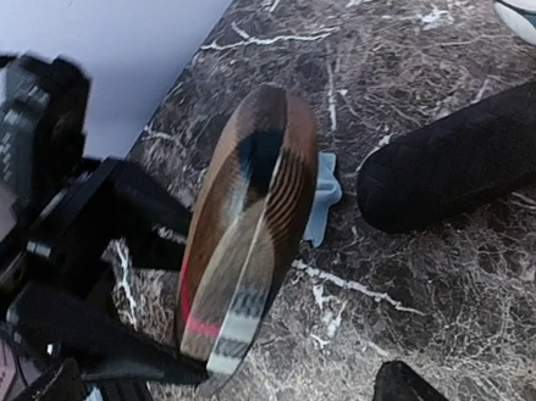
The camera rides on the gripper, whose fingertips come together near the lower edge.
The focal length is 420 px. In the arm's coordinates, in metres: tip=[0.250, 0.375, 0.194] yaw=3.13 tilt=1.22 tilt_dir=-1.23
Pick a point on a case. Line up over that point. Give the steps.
Case: at (250, 212)
Going straight down, the gripper lands at: (445, 398)
Gap right in the picture ≈ 0.017 m (measured parallel to the ground, though from here the point appears left of the landing spot)
Gap up in the picture ≈ 0.039 m
Picture right, in the arm's axes = (cos(yaw), sin(yaw)) = (cos(3.13), sin(3.13)) = (-1.000, 0.012)
Picture up, in the arm's axes = (-sin(yaw), cos(yaw)) = (-0.012, -1.000)
Move = gap right × picture right + gap up × picture up = 0.017 × (-1.000, 0.012) + 0.039 × (-0.012, -1.000) = (-0.017, -0.039) m
Goal = tip + move = (0.250, 0.375) + (-0.017, -0.039) = (0.233, 0.336) m
Length of the move = √((-0.017)² + (-0.039)²) = 0.043 m
Lined up to begin with (within 0.02 m)? 0.043 ≥ 0.02, so no
